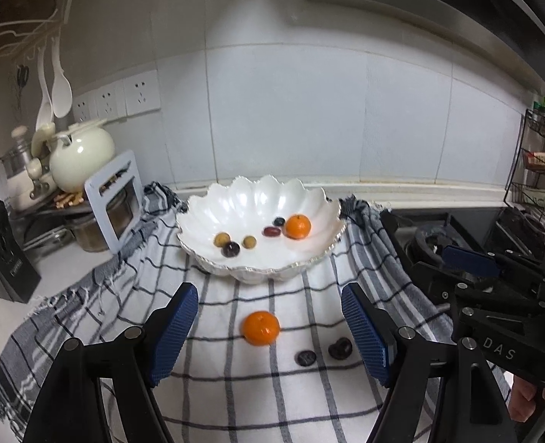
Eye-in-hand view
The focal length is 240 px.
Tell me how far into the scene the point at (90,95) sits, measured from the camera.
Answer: approximately 14.5 in
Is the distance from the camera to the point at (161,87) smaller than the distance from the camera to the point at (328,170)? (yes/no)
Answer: yes
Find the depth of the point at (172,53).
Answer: approximately 14.1 in
